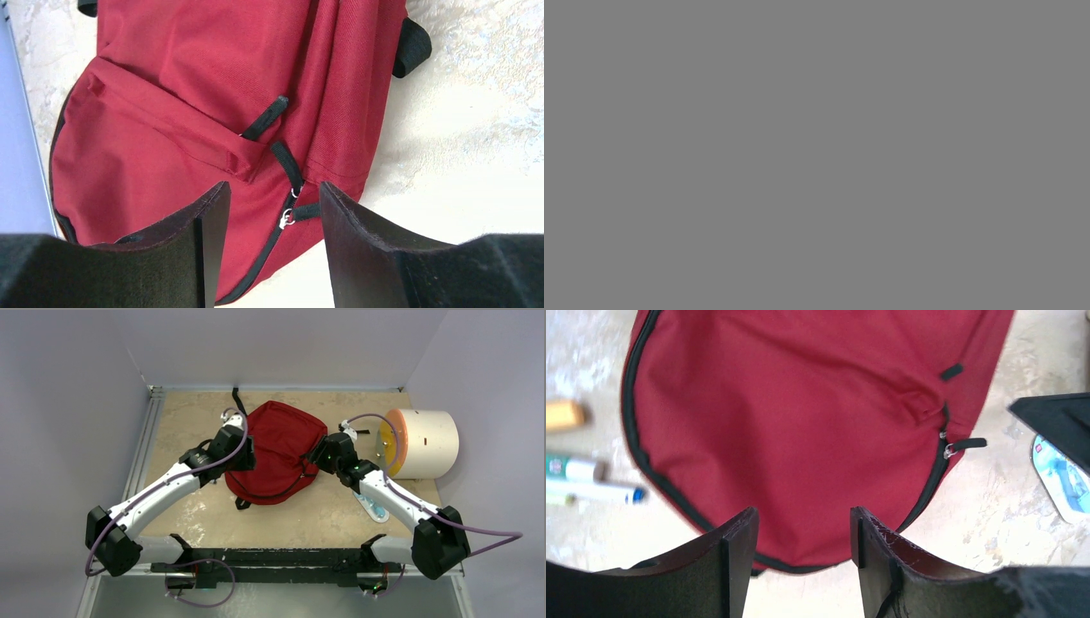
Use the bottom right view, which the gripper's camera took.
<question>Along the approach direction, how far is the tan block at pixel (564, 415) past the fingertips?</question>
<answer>0.115 meters.</answer>
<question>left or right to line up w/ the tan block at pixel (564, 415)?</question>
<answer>Left.</answer>
